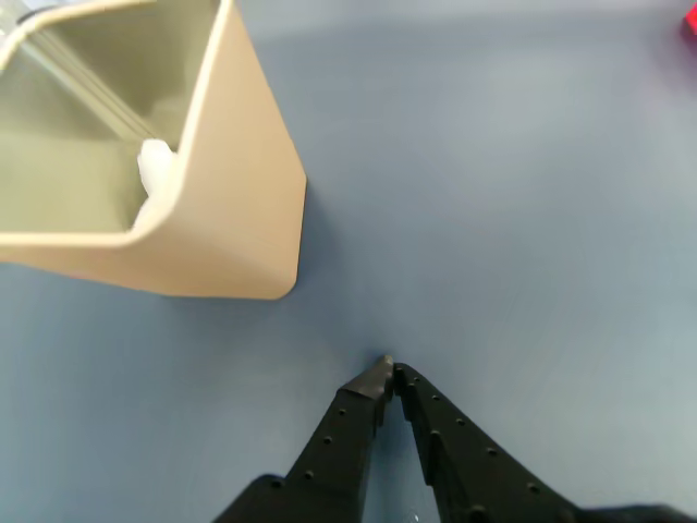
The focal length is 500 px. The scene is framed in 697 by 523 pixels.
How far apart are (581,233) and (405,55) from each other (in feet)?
0.323

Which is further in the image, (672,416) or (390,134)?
(390,134)

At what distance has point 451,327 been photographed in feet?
0.496

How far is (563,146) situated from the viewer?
16.0 cm

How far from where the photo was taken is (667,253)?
13.9 cm

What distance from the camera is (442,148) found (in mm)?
171

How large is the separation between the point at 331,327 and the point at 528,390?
6.7cm

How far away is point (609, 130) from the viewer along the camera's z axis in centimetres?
15.8

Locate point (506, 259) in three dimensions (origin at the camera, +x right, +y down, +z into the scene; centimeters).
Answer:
(5.4, 0.4, 15.3)

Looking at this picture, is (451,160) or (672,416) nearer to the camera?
(672,416)

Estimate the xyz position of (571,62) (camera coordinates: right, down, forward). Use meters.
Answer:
(0.093, -0.074, 0.170)

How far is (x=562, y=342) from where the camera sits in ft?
0.461

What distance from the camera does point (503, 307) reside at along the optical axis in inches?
5.86

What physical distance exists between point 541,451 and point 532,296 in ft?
0.163

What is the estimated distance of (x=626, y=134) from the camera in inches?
6.11

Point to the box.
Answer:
[234,207]

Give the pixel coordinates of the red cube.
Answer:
[691, 24]

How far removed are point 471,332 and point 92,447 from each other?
153 mm

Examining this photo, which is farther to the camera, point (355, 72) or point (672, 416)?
point (355, 72)
